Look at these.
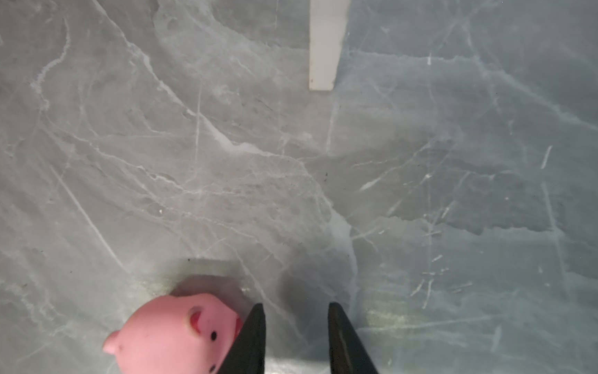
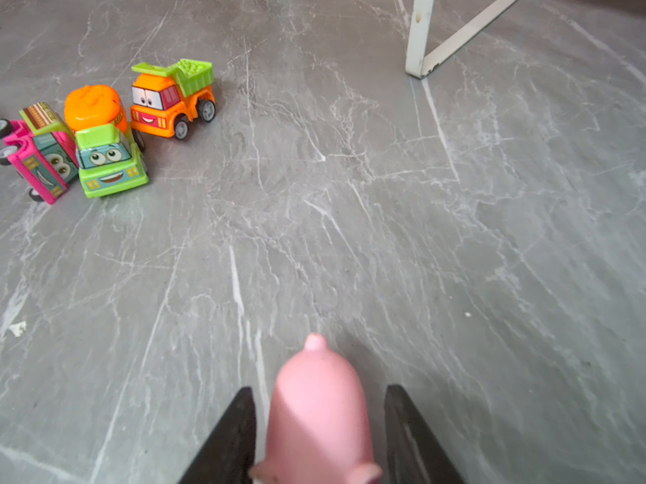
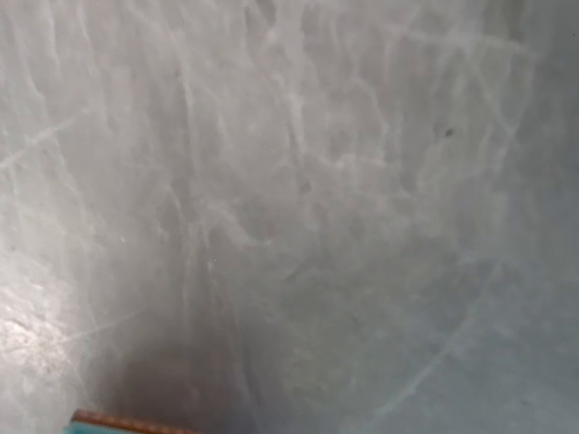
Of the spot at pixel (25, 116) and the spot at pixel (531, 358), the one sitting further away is the spot at pixel (531, 358).
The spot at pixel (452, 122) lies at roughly 11.4 cm from the camera.
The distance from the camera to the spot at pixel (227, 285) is 10.8 cm.
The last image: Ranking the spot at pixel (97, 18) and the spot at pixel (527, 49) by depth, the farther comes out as the spot at pixel (527, 49).
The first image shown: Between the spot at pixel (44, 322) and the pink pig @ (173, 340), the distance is 8.0 cm.
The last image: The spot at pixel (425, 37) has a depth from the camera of 10.9 cm.
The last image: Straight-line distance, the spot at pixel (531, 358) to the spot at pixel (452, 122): 5.5 cm.
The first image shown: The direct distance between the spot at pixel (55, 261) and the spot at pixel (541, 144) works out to 24.7 cm.
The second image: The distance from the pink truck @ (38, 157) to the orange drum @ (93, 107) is 3.6 cm.
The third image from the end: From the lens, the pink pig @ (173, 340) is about 9.1 cm away.
